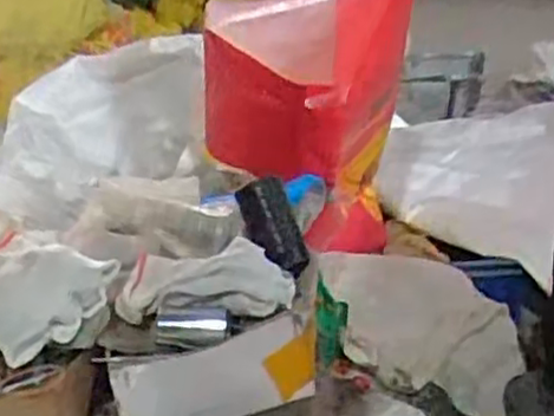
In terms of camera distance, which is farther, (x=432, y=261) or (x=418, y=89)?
(x=418, y=89)

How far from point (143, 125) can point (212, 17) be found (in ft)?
0.943

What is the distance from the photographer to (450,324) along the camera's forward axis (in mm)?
1153

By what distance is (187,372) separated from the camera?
1.578 feet

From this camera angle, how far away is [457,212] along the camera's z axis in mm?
1368

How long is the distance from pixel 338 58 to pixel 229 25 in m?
0.247

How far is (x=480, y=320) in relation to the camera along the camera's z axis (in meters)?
1.164

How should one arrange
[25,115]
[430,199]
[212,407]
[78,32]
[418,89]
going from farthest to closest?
[78,32] > [418,89] > [430,199] > [25,115] > [212,407]

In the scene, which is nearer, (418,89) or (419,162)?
(419,162)

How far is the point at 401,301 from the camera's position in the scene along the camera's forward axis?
115.2 centimetres

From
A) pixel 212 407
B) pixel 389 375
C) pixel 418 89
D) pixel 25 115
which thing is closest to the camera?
pixel 212 407

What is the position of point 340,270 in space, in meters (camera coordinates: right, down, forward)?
(0.087, 0.085, 1.115)

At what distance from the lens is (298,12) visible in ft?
3.495

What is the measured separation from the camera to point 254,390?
1.641 feet

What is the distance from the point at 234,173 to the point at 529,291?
19.61 inches

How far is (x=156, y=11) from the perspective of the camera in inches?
95.29

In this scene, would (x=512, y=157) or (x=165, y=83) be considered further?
(x=512, y=157)

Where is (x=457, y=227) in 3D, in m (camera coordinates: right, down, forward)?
(0.304, 0.033, 1.366)

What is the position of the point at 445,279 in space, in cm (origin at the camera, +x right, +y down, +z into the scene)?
(25.1, 10.6, 120.5)

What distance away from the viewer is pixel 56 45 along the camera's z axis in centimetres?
214.5

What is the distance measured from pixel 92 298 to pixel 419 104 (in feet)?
4.767

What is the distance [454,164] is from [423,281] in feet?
1.036

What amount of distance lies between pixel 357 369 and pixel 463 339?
8.34 inches
